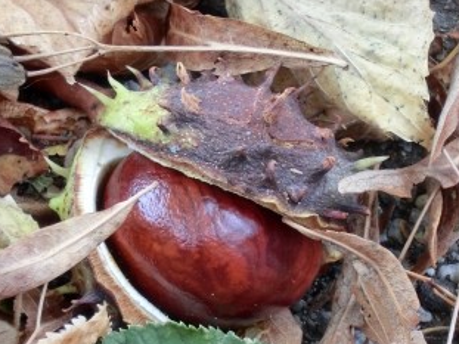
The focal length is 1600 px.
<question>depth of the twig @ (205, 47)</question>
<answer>About 25.3 centimetres</answer>
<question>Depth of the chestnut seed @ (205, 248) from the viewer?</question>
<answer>About 23.1 centimetres</answer>
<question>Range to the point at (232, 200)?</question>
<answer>About 23.2 centimetres</answer>
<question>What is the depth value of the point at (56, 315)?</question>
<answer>About 24.6 centimetres</answer>
